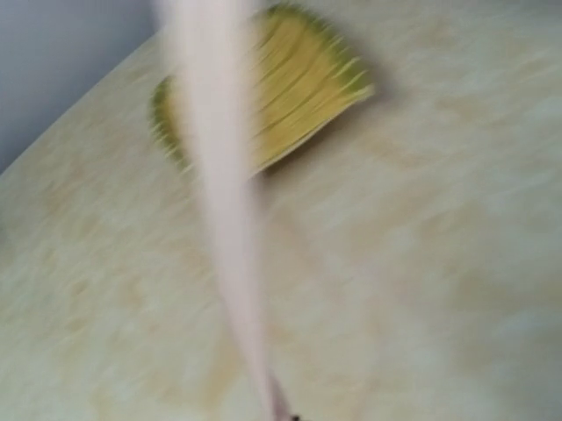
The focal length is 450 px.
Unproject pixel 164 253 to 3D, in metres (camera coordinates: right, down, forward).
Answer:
(-0.081, 0.031, 0.320)

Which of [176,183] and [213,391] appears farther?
[176,183]

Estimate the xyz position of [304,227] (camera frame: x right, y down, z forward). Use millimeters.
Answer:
(17, 10, 274)

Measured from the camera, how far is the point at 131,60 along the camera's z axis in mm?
608

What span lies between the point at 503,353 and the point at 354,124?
0.183m

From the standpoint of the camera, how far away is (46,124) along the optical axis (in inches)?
26.29

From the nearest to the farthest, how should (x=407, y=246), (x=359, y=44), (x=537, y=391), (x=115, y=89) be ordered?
1. (x=537, y=391)
2. (x=407, y=246)
3. (x=359, y=44)
4. (x=115, y=89)

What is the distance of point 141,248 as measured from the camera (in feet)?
1.103

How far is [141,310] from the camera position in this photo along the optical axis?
297 mm

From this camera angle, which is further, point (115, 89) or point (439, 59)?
point (115, 89)

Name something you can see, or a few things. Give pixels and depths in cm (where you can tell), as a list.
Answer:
- mat (290, 88): 33.9 cm
- strap (219, 175)

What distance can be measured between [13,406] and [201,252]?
195 millimetres

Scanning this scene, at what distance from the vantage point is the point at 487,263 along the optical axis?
0.205 meters

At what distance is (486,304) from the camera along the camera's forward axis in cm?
19.5

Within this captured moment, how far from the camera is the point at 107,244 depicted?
36.2 cm

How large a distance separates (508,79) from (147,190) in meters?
0.295

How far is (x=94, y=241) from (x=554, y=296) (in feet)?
1.129

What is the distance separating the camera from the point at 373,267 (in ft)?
0.771
